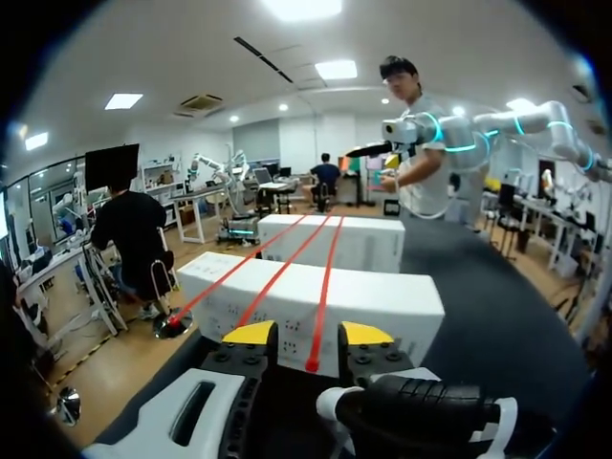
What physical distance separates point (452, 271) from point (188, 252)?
298.3cm

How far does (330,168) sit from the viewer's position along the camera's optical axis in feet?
12.611

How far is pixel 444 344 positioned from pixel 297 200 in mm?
5402

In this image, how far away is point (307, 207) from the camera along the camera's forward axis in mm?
4821

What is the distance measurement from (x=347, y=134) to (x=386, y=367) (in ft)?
17.691

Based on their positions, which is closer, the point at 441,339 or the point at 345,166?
the point at 441,339

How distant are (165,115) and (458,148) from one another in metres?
4.948

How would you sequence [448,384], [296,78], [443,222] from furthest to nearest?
[296,78] → [443,222] → [448,384]

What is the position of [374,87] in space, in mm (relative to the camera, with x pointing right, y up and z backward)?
(1203, 2814, -2925)

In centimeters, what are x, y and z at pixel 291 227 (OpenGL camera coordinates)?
(-3.6, 1.7, -37.4)

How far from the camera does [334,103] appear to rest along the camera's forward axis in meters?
3.951

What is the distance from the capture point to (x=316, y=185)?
4.023m

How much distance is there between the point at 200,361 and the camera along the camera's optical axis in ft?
0.649

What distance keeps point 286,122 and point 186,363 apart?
587.2 centimetres

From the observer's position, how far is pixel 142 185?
305.8cm

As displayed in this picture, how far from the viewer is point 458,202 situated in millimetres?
1503

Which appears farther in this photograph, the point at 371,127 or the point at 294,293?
the point at 371,127

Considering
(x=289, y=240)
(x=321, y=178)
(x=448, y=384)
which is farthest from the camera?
(x=321, y=178)

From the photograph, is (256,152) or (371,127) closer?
(371,127)

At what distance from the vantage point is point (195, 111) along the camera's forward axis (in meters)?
3.320

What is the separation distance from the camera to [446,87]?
232.8cm

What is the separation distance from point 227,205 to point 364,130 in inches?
154.81

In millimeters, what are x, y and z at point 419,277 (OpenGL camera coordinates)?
(108, -41, -178)
